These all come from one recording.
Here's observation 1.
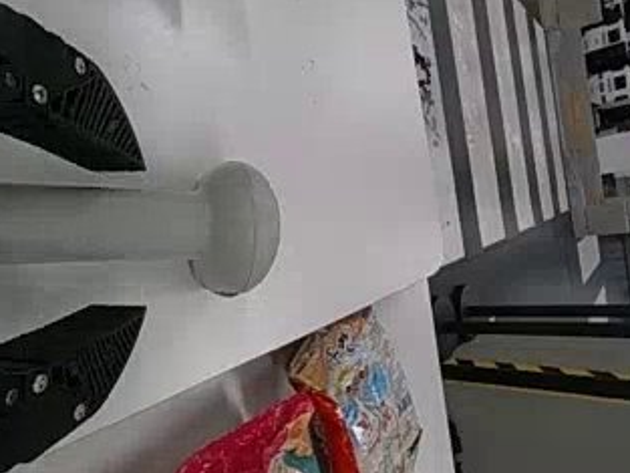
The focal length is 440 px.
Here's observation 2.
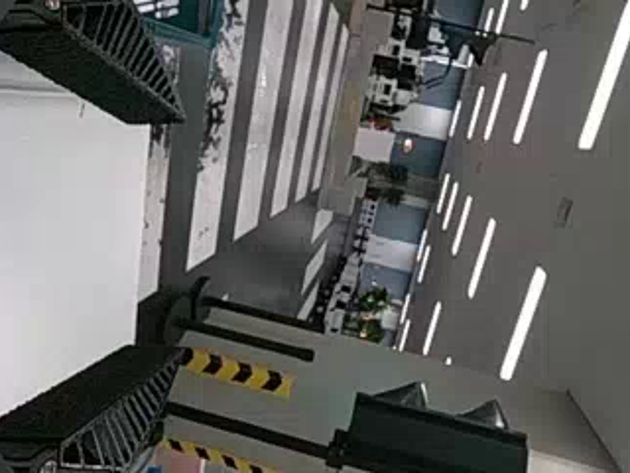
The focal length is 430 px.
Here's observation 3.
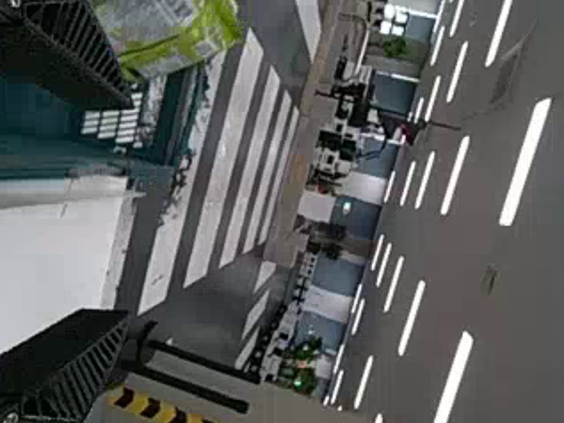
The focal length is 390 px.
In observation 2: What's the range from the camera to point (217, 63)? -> About 2.42 metres.
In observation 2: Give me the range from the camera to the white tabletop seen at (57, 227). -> I'd estimate 0.51 metres.
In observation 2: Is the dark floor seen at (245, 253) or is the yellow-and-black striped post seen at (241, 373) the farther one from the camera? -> The more distant is the dark floor.
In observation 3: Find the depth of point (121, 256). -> It's about 2.17 metres away.
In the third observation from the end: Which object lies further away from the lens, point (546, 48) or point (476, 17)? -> It's point (546, 48).
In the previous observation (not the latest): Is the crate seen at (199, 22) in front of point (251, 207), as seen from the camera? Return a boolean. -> True
